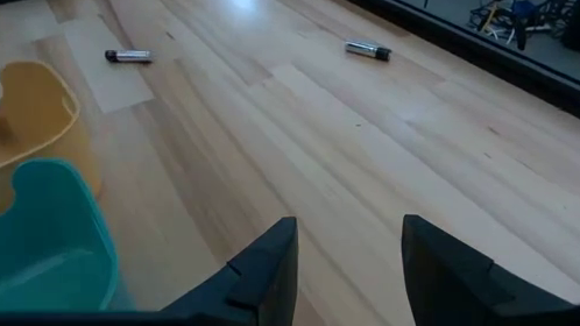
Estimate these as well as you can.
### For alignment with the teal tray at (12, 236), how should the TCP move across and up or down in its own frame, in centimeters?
left by 15.3 and down by 3.9

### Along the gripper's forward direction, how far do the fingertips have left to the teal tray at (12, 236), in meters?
0.062

